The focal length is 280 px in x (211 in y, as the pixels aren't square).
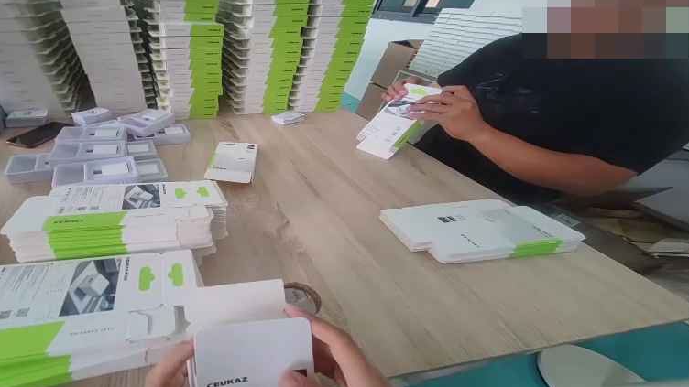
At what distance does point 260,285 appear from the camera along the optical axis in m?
0.259

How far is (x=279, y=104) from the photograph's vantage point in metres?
0.880

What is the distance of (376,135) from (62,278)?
2.365 ft

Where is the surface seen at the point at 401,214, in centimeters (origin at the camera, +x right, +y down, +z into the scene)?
(8.5, 4.6, 56.6)

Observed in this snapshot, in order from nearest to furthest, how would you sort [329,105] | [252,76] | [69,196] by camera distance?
[69,196], [252,76], [329,105]

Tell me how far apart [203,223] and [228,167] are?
9.43 inches

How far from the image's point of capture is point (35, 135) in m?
0.567

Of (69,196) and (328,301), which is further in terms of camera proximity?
(328,301)

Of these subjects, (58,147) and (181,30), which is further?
(181,30)

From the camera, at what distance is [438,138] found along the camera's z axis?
101.5 centimetres

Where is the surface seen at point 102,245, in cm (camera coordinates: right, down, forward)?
(-26.7, 8.7, 26.1)

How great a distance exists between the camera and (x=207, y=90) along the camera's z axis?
68.5 centimetres

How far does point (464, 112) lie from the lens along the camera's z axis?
2.299 ft

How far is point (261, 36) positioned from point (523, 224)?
75.0cm

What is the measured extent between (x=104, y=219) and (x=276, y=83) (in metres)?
0.732

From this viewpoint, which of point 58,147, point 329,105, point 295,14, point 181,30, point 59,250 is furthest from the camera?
point 329,105

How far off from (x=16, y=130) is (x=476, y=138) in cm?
107.6

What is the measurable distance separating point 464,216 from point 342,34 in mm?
667

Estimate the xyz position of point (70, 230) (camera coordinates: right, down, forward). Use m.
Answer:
(-0.291, 0.062, 0.236)

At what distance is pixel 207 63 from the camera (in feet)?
2.067

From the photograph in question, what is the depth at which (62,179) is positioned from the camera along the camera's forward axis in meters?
0.338

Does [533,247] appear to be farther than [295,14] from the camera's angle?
No

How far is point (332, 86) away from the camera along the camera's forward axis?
0.925 m
